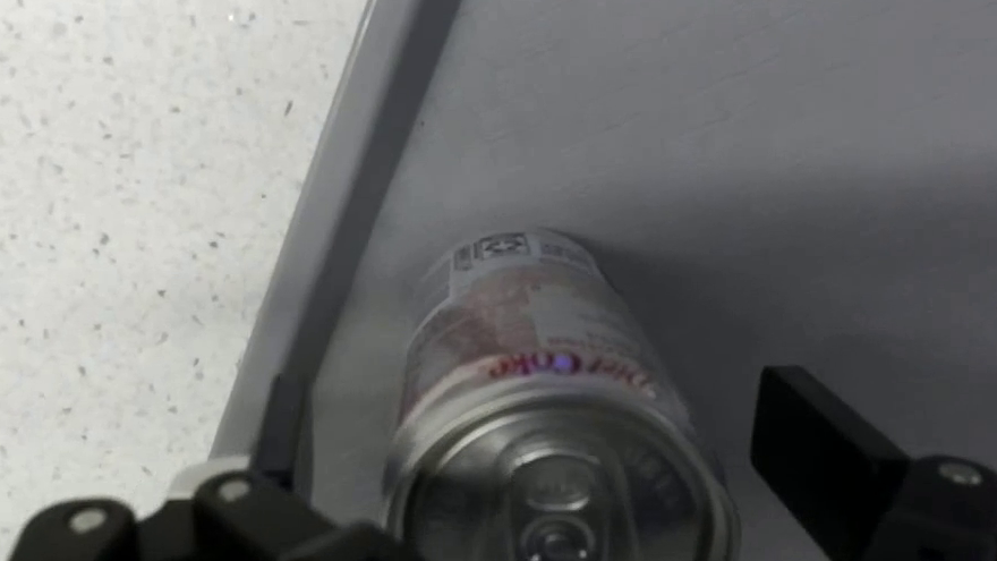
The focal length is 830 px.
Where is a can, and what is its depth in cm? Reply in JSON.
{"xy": [553, 400], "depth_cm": 12.5}
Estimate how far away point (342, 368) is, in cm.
23.6
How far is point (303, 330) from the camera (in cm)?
21.9
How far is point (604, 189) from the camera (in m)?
0.215
